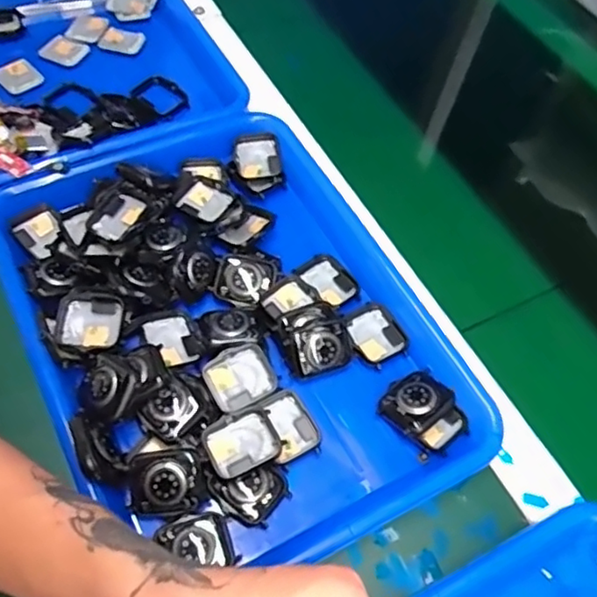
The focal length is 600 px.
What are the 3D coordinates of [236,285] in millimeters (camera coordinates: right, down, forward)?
(-44, -9, 427)

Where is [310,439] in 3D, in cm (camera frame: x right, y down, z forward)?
(0.8, 9.0, 38.2)

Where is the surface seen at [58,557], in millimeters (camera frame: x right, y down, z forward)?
(-107, 115, 263)

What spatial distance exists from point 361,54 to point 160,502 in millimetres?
747

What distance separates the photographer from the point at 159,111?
0.53m

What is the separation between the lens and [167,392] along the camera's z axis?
371mm

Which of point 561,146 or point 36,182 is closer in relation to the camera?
point 36,182

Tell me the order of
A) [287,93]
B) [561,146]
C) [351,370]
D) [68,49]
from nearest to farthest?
1. [351,370]
2. [68,49]
3. [561,146]
4. [287,93]

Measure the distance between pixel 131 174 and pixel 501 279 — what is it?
2.394 ft

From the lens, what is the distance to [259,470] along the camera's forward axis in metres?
0.36

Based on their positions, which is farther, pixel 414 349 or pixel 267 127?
pixel 267 127

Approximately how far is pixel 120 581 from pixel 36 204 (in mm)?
300

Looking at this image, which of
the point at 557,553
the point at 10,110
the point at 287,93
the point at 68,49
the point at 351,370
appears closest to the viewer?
the point at 557,553

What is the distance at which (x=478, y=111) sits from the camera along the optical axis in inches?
36.91

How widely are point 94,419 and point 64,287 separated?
0.10m

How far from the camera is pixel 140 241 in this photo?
41.9 centimetres

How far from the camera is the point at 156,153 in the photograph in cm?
48.0

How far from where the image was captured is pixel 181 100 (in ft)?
1.75

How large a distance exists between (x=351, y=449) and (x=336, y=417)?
2.3cm

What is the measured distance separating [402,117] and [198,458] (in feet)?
2.60

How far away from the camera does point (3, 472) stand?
0.28 m

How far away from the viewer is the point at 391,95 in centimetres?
97.1

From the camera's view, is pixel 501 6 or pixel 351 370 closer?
pixel 351 370
